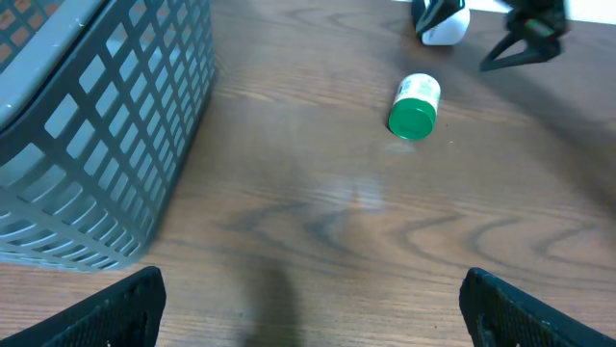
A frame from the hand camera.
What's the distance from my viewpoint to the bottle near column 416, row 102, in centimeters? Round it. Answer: 45 centimeters.
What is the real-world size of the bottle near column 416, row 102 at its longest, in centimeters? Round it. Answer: 10 centimeters.
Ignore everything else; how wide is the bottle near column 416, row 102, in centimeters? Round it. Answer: 6 centimeters.
